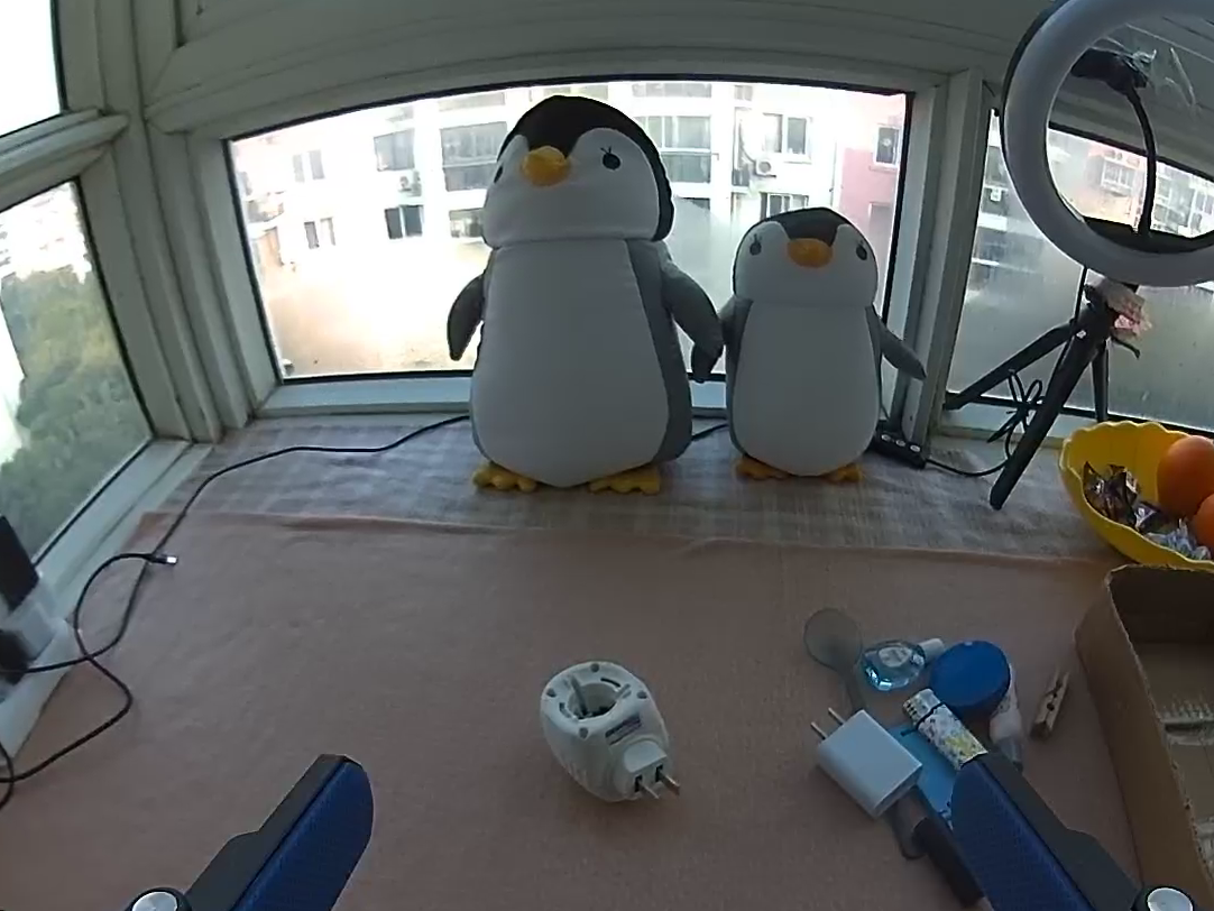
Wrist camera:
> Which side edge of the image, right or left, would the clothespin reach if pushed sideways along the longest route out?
Left
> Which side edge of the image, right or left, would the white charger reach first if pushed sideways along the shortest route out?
Right
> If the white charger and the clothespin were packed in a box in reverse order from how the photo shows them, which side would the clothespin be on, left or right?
Left
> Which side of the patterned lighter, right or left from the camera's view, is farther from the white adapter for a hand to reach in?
Right
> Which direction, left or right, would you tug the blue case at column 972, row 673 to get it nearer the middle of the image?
Left
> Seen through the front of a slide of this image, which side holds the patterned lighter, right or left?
Right
